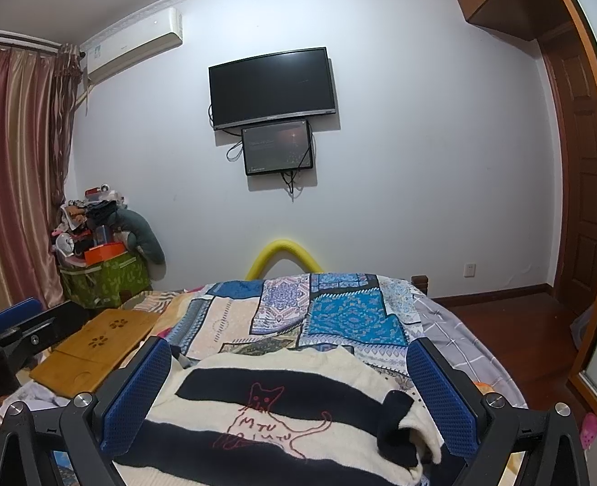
Along the camera's viewing axis, the surface at x=330, y=378 is forty-four centimetres out.
As far as I can tell, the surface at x=287, y=187 is one hundred sixty-seven centimetres from the camera.
Straight-line distance, the surface at x=287, y=187 to the surface at x=330, y=378: one hundred thirty-six centimetres.
Seen from the camera, the surface at x=426, y=303 lies at a depth of seventy-nine centimetres.
The estimated distance from the surface at x=88, y=129 to the surface at x=145, y=260 is one hundred twenty-four centimetres.
Seen from the camera, the surface at x=525, y=285 lies at a depth of one hundred sixty-five centimetres.
The surface at x=88, y=129 is at a depth of one hundred sixty-nine centimetres.
